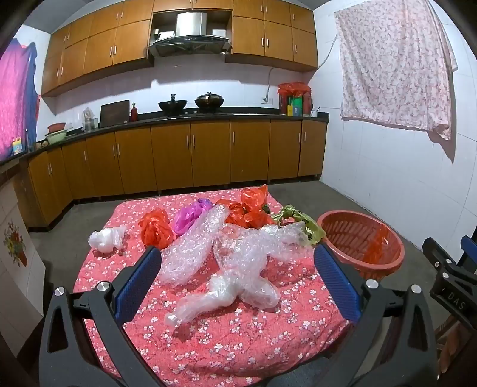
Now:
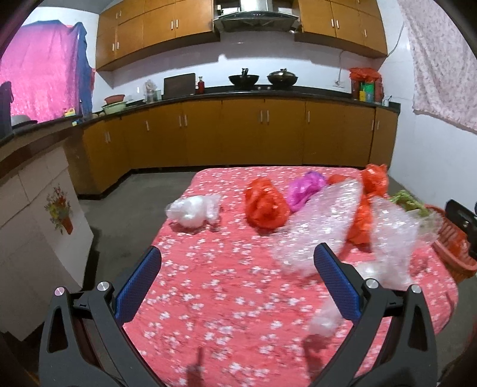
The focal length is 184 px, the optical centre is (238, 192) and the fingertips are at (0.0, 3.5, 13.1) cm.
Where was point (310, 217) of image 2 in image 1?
[182, 240]
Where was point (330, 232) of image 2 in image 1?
[191, 252]
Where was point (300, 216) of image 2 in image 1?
[179, 239]
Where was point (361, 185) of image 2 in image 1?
[230, 209]
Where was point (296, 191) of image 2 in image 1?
[180, 219]
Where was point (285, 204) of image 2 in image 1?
[168, 231]
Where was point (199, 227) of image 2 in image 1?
[111, 252]
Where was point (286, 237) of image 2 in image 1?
[164, 257]
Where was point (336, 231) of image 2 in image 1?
[195, 251]
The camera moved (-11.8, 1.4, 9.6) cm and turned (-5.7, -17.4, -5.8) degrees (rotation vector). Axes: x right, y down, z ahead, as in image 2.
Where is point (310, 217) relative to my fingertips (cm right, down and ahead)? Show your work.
Match in image 1: (182, 240)
Lens distortion: too large to triangulate
Estimated depth: about 26.5 cm
Right of the camera: about 11.0 cm
Down from the camera: about 3.8 cm
Offset = (right, down, depth) - fingertips = (11.0, 3.8, 26.5) - (0.0, 3.5, 13.1) = (11.0, 0.3, 13.4) cm
Between the fingers? no
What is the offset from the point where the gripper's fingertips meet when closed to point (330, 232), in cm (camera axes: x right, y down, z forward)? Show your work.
Match in image 1: (191, 252)
Lens distortion: too large to triangulate
Estimated depth: about 22.1 cm
Right of the camera: about 12.5 cm
Down from the camera: about 5.4 cm
Offset = (right, down, depth) - fingertips = (12.5, 5.4, 22.1) - (0.0, 3.5, 13.1) = (12.5, 1.9, 9.0) cm
Between the fingers? no
